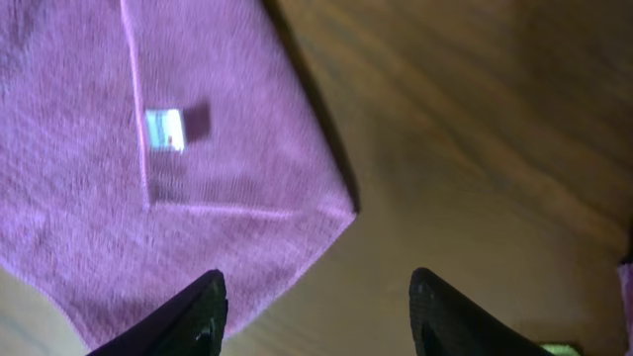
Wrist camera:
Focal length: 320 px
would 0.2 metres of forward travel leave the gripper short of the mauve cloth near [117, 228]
no
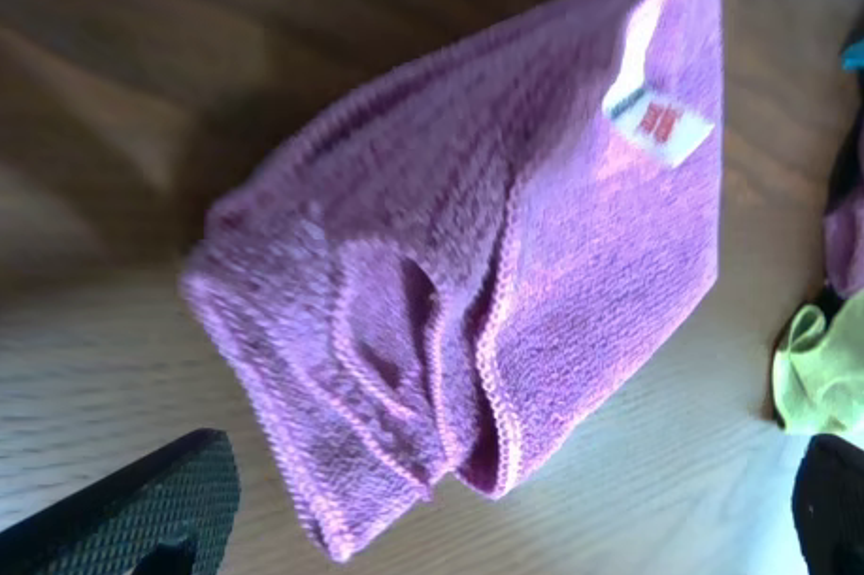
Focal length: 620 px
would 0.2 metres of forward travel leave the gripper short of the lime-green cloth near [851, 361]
yes
